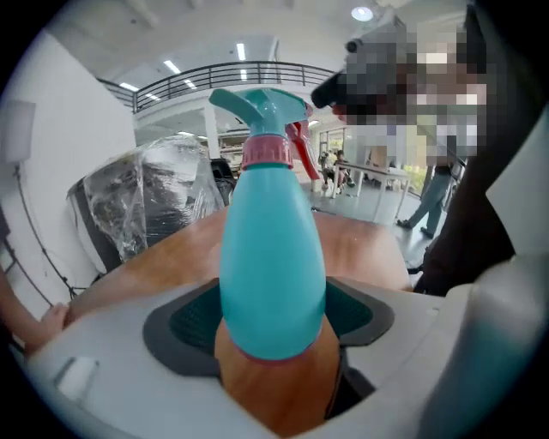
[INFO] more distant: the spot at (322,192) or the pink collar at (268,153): spot at (322,192)
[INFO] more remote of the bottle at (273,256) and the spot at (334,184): spot at (334,184)
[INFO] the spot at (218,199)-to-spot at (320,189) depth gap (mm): 2283
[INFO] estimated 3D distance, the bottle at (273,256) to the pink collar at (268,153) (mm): 48
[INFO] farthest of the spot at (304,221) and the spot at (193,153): spot at (193,153)
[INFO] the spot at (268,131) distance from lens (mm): 60
